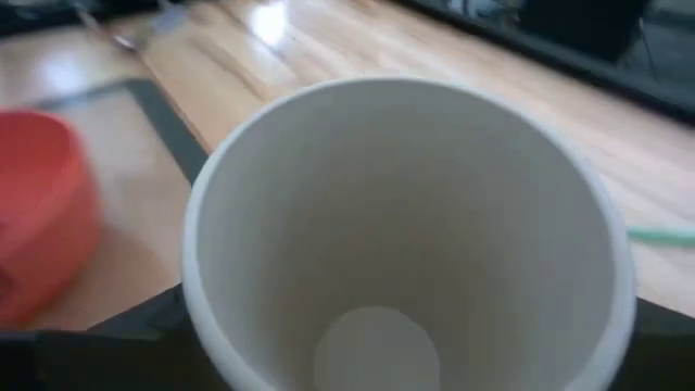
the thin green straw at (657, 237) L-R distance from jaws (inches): right by 8.6
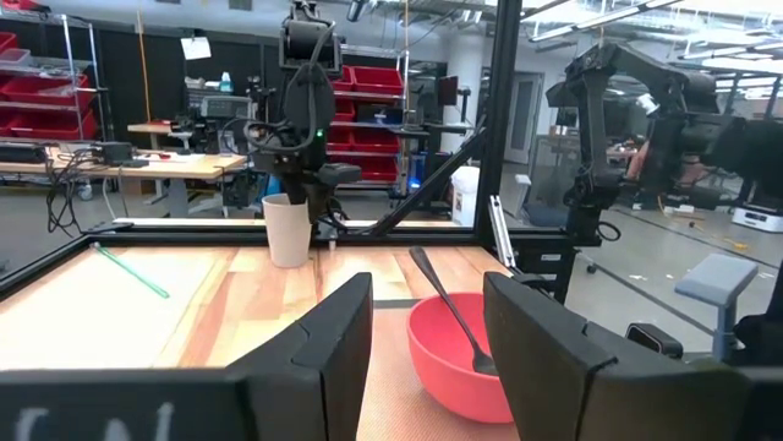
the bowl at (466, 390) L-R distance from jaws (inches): right by 1.8
